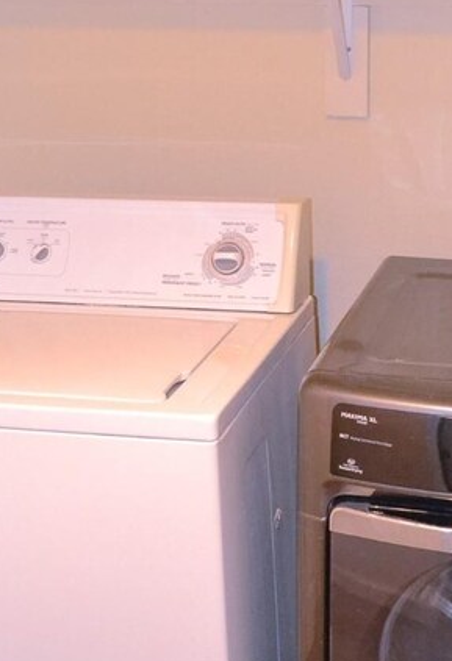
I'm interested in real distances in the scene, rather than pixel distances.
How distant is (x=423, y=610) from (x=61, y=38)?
1.34m

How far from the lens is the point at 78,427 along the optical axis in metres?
1.75

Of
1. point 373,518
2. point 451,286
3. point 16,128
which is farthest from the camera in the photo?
point 16,128

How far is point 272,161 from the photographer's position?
93.5 inches

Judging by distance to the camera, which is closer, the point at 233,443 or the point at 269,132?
the point at 233,443

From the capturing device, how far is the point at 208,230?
2172 mm

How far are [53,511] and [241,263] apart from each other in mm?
576

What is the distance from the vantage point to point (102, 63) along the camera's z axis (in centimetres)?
241

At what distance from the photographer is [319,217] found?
7.82ft

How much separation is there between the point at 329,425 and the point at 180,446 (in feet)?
0.69

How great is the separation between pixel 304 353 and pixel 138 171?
559 mm

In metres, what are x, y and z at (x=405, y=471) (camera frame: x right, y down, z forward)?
(0.24, 0.19, 1.63)

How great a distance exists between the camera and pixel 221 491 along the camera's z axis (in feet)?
5.68

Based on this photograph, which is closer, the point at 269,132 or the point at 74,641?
the point at 74,641

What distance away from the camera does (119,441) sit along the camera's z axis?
1735mm

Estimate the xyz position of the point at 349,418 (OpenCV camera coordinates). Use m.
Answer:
(0.17, 0.12, 1.64)

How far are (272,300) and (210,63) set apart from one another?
1.74 ft

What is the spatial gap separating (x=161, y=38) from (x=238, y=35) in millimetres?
156

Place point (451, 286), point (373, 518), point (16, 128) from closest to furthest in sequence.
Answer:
point (373, 518) → point (451, 286) → point (16, 128)

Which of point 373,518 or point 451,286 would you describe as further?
point 451,286

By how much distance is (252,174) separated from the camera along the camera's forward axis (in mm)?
2396

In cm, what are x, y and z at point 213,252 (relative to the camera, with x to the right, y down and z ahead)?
(-2, -14, 216)

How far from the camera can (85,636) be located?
6.09ft
